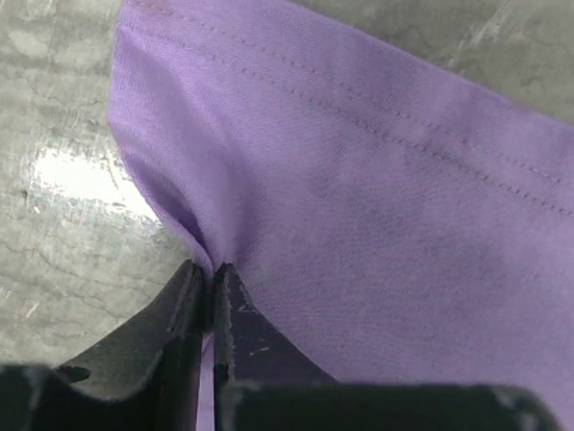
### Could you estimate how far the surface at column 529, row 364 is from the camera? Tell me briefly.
The depth is 6.2 inches.

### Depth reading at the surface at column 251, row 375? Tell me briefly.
3.0 inches or so.

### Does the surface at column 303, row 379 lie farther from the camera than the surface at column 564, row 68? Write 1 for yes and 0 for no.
0

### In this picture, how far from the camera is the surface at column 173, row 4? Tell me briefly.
Maybe 5.0 inches.

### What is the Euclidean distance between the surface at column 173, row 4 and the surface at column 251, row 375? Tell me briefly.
Around 3.6 inches, point to point.

